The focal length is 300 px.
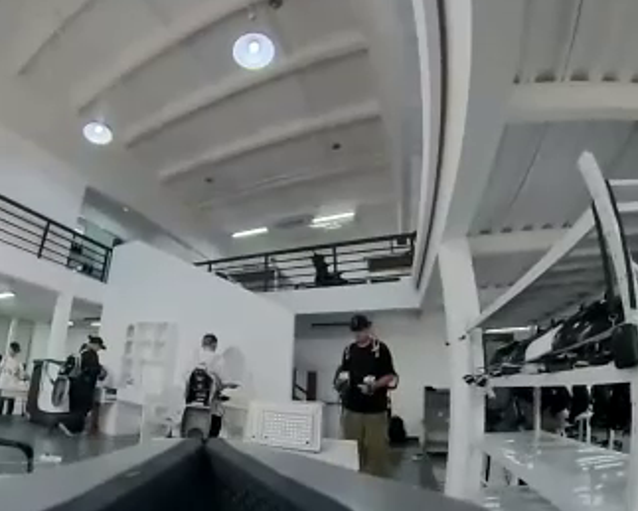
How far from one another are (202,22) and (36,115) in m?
3.49

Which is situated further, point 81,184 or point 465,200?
point 81,184

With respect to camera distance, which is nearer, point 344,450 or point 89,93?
point 344,450

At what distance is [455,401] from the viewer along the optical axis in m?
2.42

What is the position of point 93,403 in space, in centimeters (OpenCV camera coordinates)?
(-312.3, 217.4, 311.9)

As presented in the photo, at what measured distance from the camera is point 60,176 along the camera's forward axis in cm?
414.9

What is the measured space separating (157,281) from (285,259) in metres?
2.62

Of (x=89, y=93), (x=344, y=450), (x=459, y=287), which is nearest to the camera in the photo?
(x=344, y=450)

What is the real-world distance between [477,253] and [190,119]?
4.92 metres

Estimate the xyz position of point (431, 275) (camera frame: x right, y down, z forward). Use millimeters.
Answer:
(1356, 218, 3731)

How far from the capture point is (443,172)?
7.454 feet

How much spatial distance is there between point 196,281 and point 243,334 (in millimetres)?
1151

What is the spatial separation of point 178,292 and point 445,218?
3594 millimetres

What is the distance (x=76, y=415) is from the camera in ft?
9.22

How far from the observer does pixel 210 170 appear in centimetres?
594.0

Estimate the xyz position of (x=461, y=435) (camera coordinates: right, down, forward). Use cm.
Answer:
(125.7, 139.6, 227.0)

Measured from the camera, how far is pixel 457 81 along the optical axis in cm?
147.2

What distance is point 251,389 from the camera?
342.6 cm

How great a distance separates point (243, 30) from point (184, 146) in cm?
262.8

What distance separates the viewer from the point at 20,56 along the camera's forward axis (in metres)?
2.85

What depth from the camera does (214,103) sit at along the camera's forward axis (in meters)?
4.79

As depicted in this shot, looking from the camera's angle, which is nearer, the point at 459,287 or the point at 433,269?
the point at 459,287

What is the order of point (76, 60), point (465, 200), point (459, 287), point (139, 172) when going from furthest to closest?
1. point (139, 172)
2. point (76, 60)
3. point (459, 287)
4. point (465, 200)
